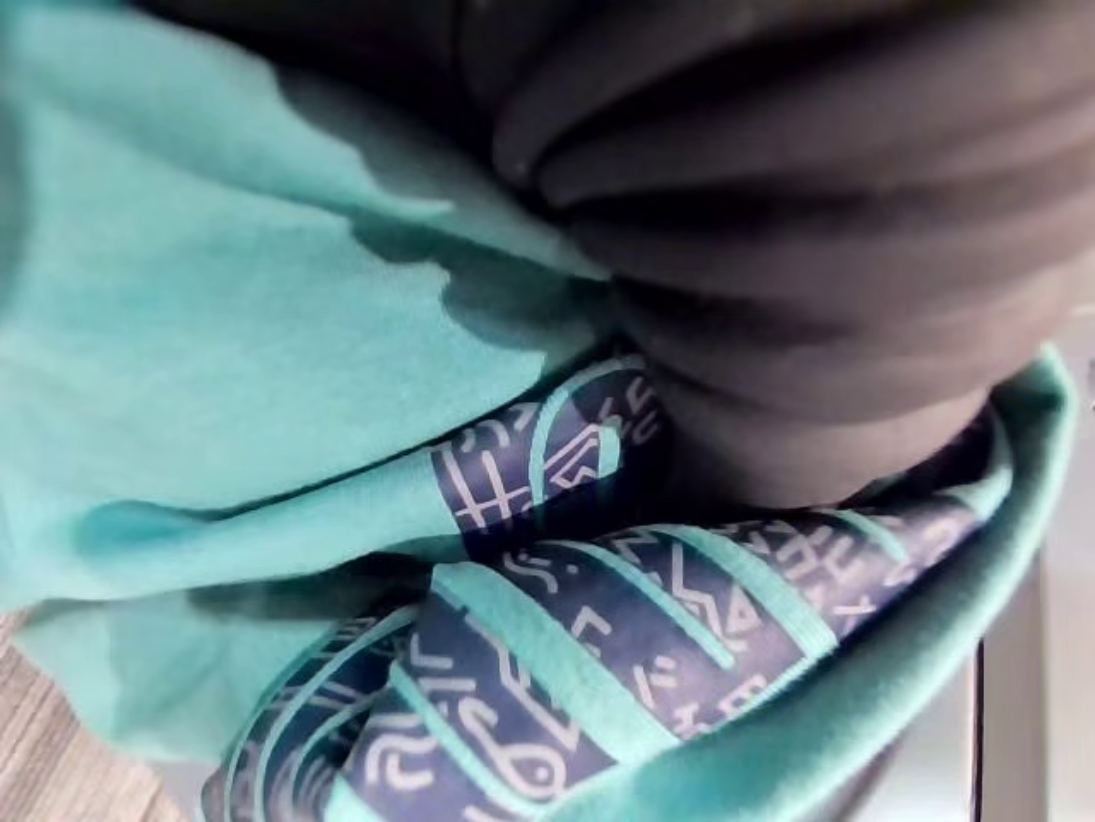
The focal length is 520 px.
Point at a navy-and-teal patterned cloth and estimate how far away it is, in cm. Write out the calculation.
Location: (553, 660)
Opposite edges: (500, 414), (666, 748)
Size in the image = sqrt((666 - 500)^2 + (748 - 414)^2) = 373 px
Physical size: about 5.1 cm
Distance = focal length * physical size / size in the image = 520 * 5.1 / 373 = 7.1 cm
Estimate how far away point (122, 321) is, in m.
0.073
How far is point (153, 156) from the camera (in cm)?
6.3
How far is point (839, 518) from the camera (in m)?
0.070
